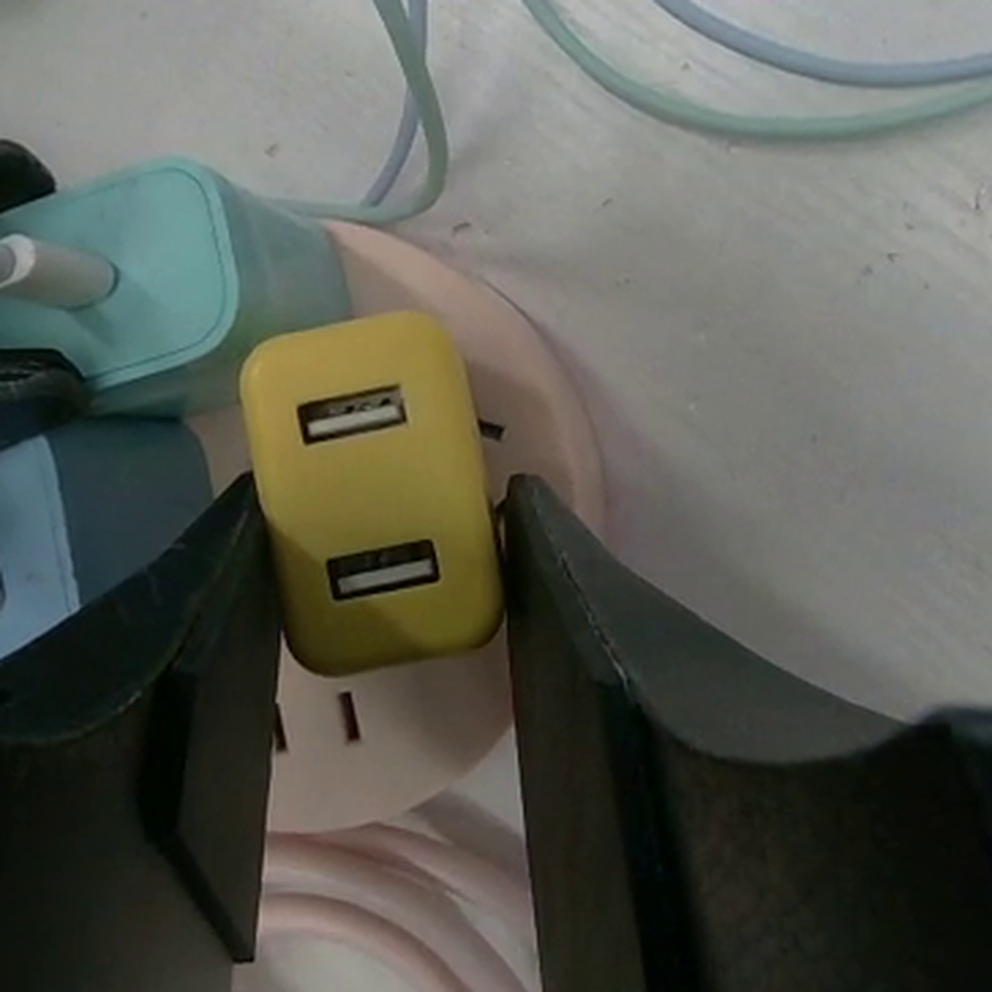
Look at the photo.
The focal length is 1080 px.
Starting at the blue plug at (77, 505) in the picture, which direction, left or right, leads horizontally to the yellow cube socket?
Right.
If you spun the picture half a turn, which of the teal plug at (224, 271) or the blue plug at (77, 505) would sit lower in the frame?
The teal plug.
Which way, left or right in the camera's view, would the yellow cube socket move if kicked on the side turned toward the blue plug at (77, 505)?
Right.
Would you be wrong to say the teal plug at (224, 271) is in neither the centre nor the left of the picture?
Yes.
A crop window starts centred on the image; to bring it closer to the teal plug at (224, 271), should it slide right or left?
Left.
